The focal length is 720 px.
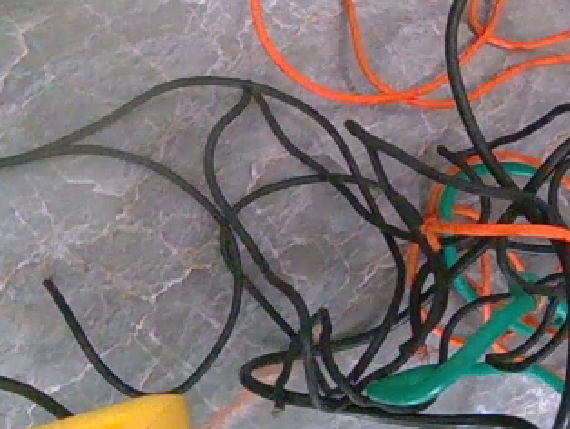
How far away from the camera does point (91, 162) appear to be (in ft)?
0.546

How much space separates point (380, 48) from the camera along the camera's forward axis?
0.563 feet

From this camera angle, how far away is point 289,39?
0.554 ft

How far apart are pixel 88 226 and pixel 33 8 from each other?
0.050m

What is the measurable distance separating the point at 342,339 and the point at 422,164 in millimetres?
47

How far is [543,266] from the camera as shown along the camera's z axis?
17.9cm

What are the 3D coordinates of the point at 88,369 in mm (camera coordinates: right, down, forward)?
(-43, 34, 171)

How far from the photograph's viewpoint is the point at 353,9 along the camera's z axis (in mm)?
169

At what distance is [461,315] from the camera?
17.5 cm

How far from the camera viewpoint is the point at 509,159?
17.8 centimetres

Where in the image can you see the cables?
[540, 235]

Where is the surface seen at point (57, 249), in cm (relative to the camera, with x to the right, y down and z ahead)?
(-5.0, 0.7, 16.8)

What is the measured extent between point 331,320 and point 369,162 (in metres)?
0.039

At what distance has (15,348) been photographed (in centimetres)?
16.9
